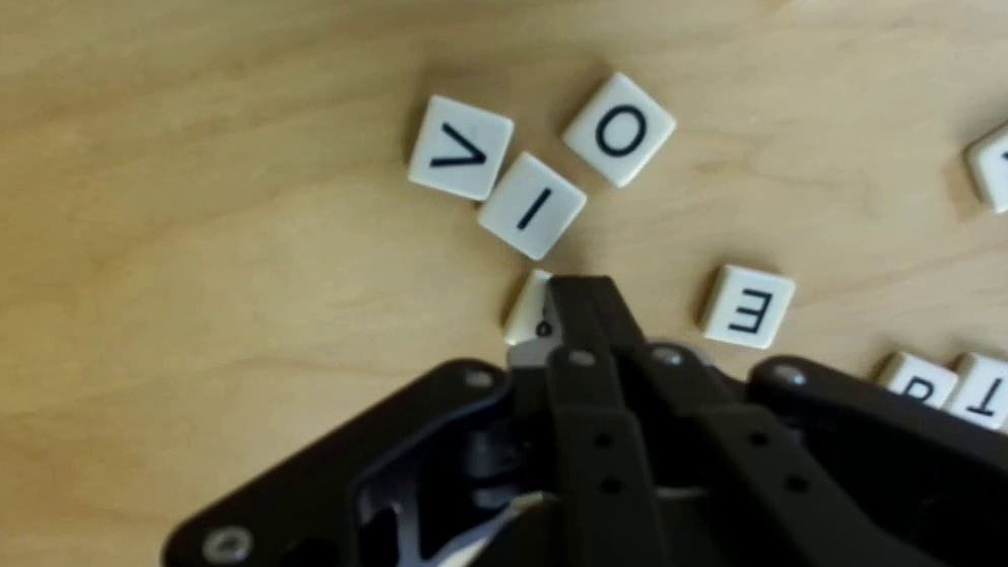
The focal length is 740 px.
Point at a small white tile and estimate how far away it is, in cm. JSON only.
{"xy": [530, 211], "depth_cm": 16.2}
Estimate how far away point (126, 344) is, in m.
0.165
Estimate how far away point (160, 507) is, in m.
0.180
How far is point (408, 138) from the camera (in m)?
0.157
